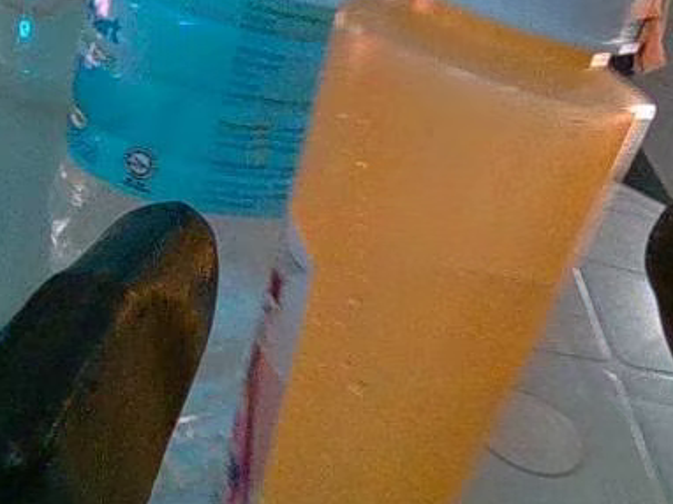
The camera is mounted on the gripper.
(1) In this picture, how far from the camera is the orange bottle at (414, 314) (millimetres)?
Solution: 106
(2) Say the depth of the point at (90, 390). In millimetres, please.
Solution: 65
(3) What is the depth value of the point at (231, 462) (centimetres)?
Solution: 13.8
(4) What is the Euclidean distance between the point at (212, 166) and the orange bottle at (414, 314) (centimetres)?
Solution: 6.4
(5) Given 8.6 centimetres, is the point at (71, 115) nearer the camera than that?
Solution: No.
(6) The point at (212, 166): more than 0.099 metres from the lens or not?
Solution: Yes.
